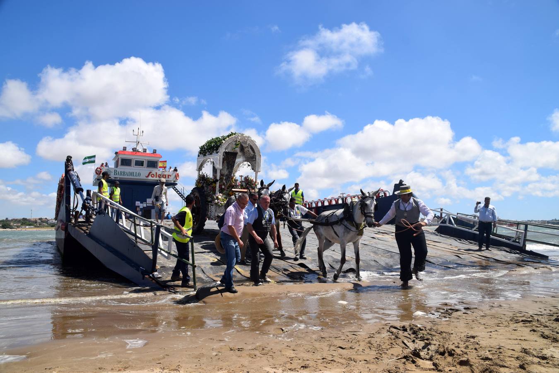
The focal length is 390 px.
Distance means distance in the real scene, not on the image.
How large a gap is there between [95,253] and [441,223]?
1591cm

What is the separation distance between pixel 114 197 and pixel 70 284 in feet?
16.9

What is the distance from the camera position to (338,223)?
30.9ft

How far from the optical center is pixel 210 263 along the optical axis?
944cm

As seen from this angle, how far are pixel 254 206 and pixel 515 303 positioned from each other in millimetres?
5074

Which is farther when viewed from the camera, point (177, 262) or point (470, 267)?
point (470, 267)

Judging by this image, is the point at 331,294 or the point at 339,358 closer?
the point at 339,358

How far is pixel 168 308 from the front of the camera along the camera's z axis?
622 cm

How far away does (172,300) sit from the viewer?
22.4 ft

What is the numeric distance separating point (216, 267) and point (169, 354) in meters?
5.43

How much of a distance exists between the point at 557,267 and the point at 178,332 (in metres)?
13.1

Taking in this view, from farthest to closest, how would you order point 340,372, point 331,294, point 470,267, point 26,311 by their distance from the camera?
1. point 470,267
2. point 331,294
3. point 26,311
4. point 340,372

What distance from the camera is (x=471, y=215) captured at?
60.7ft

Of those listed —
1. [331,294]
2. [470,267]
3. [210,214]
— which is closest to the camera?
[331,294]

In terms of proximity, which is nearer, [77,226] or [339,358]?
[339,358]

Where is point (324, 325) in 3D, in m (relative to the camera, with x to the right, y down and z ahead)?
(0.57, 1.76, 5.00)

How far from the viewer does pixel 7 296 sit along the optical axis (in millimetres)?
7312

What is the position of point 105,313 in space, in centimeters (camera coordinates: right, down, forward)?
(-254, 185, 575)

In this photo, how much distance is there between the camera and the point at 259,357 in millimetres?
3766

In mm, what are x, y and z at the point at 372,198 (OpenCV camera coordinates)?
(2095, 265, 8859)

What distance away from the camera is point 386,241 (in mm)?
15211

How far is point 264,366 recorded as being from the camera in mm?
3512

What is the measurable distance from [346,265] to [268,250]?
3.32 meters
